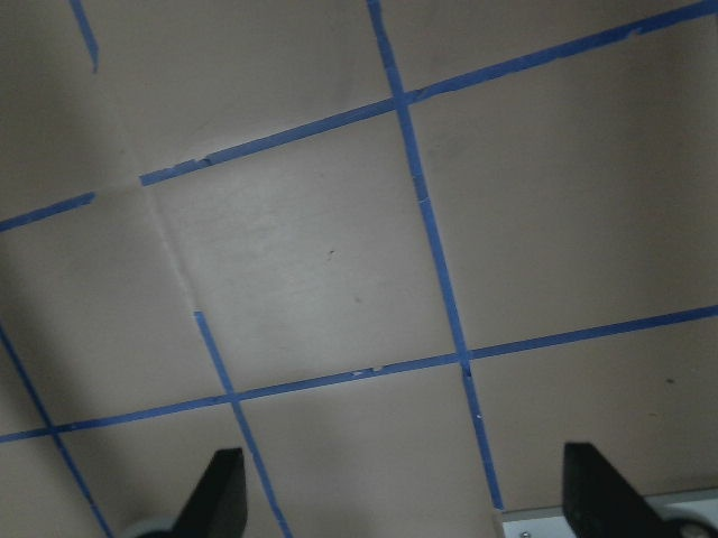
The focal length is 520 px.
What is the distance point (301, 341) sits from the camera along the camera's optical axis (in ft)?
1.711

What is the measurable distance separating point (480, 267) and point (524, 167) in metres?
0.094

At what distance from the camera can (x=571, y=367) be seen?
1.593 feet

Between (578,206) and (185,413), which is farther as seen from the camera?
(185,413)

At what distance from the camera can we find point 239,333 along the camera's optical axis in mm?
530

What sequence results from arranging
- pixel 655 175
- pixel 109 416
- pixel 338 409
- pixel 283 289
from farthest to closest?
pixel 109 416 > pixel 338 409 > pixel 283 289 > pixel 655 175

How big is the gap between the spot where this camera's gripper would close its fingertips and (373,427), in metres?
0.399

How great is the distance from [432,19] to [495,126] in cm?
9.6

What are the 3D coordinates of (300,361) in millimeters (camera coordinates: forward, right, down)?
(530, -62, 94)

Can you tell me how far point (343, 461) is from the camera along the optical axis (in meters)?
0.565

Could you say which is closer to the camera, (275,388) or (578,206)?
(578,206)

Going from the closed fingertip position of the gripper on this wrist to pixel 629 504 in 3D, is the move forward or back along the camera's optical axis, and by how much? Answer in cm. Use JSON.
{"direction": "back", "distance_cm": 4.9}

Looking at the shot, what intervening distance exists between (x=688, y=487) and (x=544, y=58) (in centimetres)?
43.2

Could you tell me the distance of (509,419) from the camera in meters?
0.516

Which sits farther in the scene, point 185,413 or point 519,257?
point 185,413

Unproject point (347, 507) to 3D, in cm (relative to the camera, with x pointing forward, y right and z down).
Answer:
(58.7, -1.6, 26.9)

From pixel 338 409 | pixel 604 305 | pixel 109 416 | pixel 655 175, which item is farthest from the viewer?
pixel 109 416

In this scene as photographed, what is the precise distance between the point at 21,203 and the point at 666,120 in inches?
23.15

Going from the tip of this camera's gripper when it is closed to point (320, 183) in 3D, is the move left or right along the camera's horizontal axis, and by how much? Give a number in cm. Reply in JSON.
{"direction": "left", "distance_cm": 4.8}

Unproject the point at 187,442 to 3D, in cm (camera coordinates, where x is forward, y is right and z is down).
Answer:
(59.0, -19.6, 19.6)

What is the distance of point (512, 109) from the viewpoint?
1.366ft

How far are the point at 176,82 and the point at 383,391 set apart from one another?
34.7 cm

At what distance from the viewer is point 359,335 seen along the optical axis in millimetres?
509

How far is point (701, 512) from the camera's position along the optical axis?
0.509 meters

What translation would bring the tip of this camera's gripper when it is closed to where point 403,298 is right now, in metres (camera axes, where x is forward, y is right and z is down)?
(0.328, 0.028, -0.030)

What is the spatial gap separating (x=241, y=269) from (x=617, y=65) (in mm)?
363

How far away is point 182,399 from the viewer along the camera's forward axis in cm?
57.0
